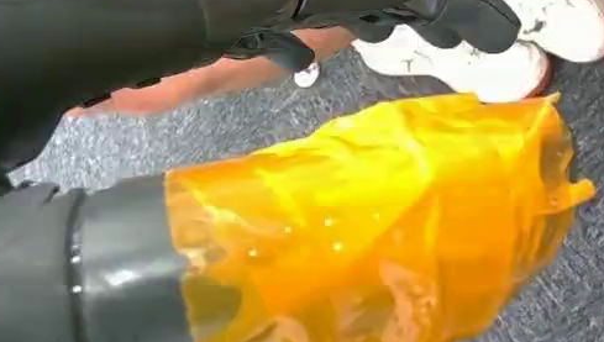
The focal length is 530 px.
1. How far away does point (138, 133) sit from the point where this was shot? Answer in cm. No need to be exact.
103
2. how far apart point (138, 133) and point (163, 148)
Answer in cm. No need to be exact.
9
3. Compare the depth of point (163, 148) and point (584, 6). Which is farther?
point (163, 148)
